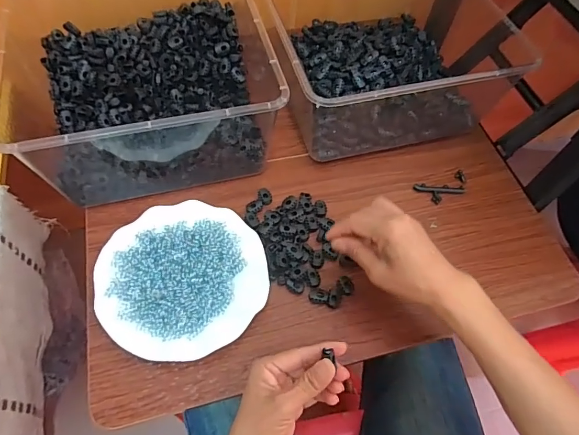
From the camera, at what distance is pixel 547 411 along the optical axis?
0.340 m

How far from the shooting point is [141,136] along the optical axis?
0.536m

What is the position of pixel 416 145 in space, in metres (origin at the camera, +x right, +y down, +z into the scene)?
(0.184, -0.104, 0.577)

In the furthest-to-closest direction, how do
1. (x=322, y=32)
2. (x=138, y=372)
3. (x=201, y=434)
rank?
1. (x=322, y=32)
2. (x=201, y=434)
3. (x=138, y=372)

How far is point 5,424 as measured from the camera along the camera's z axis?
17.07 inches

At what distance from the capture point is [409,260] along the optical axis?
0.381m

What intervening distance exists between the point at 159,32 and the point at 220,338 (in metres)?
0.418

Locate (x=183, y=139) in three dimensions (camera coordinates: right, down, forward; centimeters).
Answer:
(-14.0, -10.3, 52.6)

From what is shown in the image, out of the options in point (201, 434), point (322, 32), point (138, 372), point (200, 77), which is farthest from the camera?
point (322, 32)

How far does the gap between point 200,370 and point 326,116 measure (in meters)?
0.356

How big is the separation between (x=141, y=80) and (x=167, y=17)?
10.2cm

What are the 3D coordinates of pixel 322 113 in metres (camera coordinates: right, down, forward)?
(0.046, -0.142, 0.546)

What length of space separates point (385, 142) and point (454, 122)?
10.8cm

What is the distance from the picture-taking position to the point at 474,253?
505 millimetres

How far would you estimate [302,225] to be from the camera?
49.9cm

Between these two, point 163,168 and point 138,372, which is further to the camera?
point 163,168

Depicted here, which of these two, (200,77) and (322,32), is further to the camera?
(322,32)

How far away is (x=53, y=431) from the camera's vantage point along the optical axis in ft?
2.583

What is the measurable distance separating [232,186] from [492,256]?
34.8cm

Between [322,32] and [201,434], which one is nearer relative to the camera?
[201,434]

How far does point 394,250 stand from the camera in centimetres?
38.1

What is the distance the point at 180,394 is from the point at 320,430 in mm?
280

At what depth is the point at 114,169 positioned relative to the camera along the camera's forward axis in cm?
47.6
